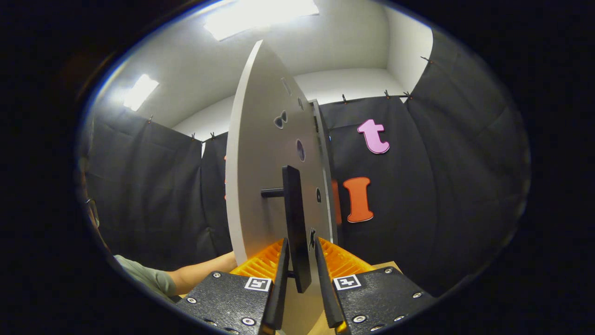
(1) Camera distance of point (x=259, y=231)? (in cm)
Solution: approx. 8.2 centimeters
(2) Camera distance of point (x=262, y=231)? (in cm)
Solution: approx. 8.6 centimeters
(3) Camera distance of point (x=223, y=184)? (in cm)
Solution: approx. 74.2 centimeters
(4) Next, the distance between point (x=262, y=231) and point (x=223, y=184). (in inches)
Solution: approx. 30.1 inches
